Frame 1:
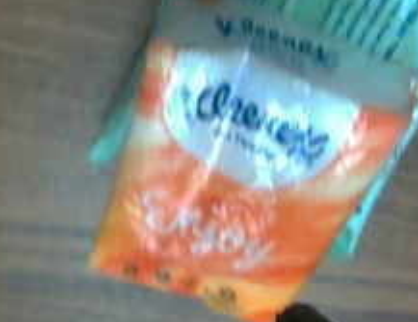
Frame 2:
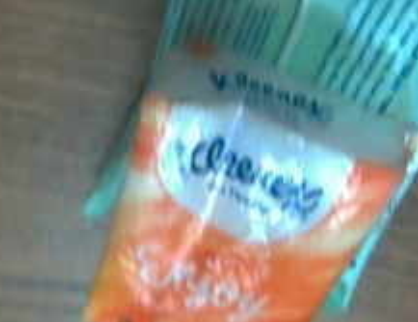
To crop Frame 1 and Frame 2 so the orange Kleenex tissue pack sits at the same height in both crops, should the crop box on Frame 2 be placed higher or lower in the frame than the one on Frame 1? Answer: lower
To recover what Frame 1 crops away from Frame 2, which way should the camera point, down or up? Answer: up
